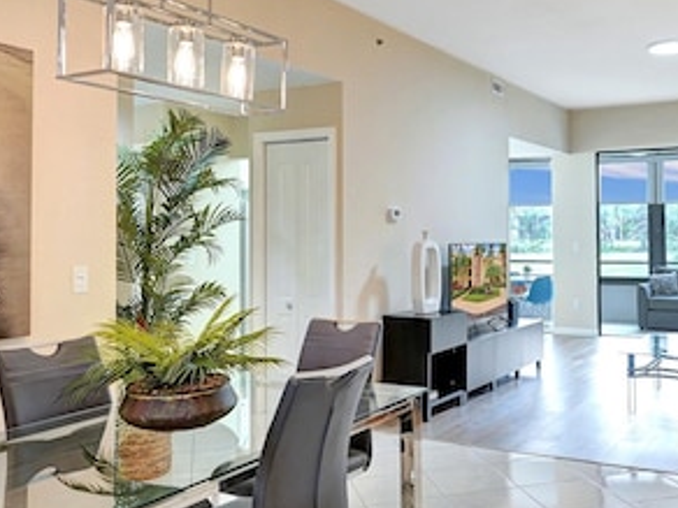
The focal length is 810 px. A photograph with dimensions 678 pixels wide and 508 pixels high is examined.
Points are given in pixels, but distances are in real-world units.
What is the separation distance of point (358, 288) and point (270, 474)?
361 cm

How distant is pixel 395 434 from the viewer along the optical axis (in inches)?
212

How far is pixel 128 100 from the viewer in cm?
511

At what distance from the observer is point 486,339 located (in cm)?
668

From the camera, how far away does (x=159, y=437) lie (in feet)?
8.35

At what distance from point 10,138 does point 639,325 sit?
337 inches

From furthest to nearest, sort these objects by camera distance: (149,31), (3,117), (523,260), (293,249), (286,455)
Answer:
(523,260) → (293,249) → (149,31) → (3,117) → (286,455)

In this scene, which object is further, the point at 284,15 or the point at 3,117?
the point at 284,15

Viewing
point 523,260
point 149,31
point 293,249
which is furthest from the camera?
point 523,260

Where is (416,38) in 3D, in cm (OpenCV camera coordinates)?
(63, -174, 635)

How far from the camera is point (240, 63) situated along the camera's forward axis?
111 inches

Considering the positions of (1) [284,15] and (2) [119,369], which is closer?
(2) [119,369]

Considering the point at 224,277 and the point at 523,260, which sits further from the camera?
the point at 523,260

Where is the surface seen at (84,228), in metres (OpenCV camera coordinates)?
(-1.14, -0.12, 3.73)

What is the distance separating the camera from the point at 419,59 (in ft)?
21.1

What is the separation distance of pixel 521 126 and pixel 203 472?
6.96m

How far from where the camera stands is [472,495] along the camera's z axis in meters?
4.20

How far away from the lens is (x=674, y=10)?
5.38 metres

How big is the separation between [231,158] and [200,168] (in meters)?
1.57

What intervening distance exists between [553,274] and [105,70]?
28.5ft

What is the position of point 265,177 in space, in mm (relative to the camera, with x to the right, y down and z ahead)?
(-543, -584, 6092)

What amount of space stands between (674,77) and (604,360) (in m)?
2.98

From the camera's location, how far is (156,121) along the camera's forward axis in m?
6.83
